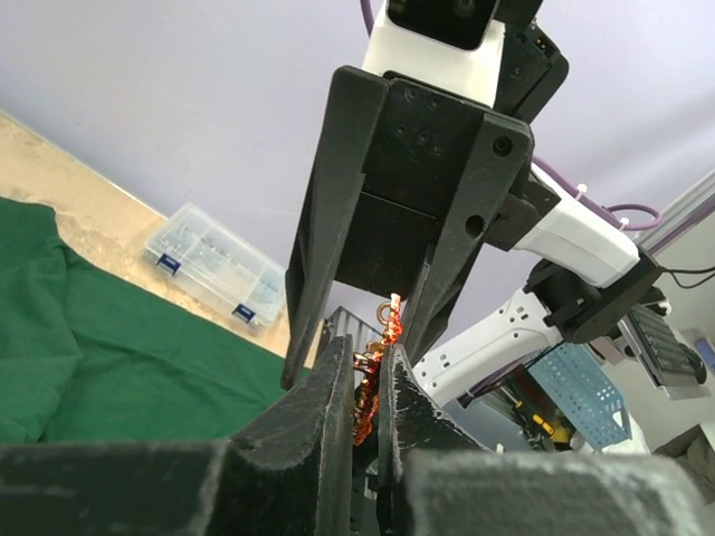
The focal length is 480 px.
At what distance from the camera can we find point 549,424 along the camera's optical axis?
3.517ft

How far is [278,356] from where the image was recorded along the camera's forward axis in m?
0.712

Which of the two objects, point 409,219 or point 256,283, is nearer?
point 409,219

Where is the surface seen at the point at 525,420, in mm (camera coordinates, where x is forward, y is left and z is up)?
(1042, -374, -339)

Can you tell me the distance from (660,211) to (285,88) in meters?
0.613

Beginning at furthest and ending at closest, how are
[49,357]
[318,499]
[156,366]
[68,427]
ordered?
[156,366]
[68,427]
[49,357]
[318,499]

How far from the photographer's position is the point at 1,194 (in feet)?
2.005

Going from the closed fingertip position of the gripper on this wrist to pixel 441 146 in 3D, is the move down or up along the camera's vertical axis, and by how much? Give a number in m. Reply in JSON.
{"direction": "up", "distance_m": 0.073}

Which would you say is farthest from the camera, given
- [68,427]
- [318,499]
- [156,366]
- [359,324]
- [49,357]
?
[359,324]

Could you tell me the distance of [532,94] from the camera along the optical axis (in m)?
0.271

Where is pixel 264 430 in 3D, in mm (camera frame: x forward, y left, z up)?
(81, 15, -27)

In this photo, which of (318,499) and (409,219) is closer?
(318,499)

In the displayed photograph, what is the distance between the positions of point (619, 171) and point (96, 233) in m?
0.755

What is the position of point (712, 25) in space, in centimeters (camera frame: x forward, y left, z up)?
(59.8, -46.9, 32.2)

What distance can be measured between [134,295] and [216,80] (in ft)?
1.064

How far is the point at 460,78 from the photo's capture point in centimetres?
19.6

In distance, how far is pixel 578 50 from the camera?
0.632m

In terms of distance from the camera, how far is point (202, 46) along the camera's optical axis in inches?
27.08

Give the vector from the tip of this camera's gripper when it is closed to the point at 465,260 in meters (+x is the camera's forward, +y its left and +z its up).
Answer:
(0.031, -0.036, 0.028)

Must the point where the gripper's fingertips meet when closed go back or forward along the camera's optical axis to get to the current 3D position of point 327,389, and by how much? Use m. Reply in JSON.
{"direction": "back", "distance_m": 0.047}

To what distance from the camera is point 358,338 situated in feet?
2.875

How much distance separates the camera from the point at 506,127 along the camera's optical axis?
0.594 ft

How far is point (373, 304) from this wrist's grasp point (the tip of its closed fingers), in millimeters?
753

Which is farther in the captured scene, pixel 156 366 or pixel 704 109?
pixel 704 109

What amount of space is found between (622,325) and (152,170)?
30.90 inches

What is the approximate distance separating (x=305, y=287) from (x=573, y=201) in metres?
0.305

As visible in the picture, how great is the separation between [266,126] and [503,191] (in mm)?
615
